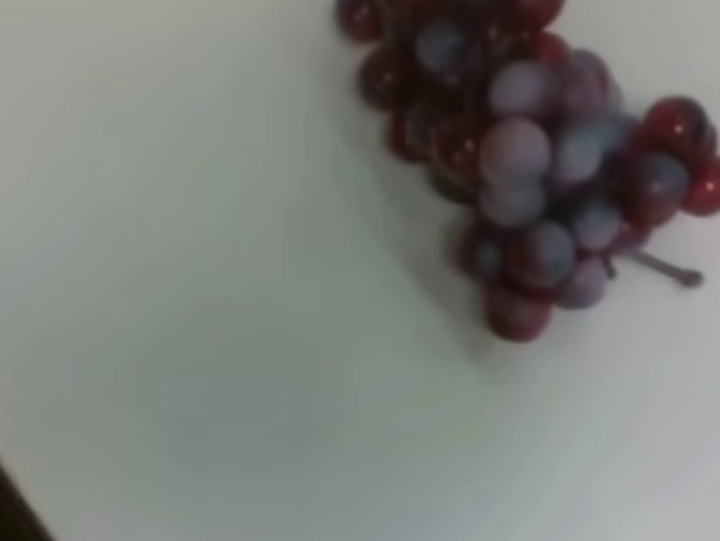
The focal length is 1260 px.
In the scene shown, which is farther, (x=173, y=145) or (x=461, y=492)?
(x=173, y=145)

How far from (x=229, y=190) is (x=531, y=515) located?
13.1 centimetres

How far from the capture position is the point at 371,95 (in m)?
0.377

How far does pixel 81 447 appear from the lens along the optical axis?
1.142ft

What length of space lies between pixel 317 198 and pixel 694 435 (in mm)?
130

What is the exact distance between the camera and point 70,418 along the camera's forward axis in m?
0.351

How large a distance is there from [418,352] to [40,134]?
133mm

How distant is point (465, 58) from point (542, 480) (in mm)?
119

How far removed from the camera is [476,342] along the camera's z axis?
1.202 feet

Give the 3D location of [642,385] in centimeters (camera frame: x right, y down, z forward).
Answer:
(8.2, 3.3, 36.3)

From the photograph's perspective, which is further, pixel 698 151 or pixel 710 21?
pixel 710 21

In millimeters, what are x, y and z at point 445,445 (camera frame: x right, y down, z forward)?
(24, 49, 353)

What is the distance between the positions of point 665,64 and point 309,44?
113 mm

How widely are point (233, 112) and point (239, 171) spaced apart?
0.020 metres

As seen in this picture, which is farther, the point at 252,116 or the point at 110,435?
the point at 252,116

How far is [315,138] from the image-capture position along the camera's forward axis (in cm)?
39.1

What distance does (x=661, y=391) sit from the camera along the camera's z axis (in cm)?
36.2

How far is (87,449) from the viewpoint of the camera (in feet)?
1.142

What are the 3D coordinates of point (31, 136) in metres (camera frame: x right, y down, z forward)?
(-0.099, -0.040, 0.387)

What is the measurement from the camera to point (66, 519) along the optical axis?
1.113ft

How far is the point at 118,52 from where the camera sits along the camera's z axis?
0.400 meters
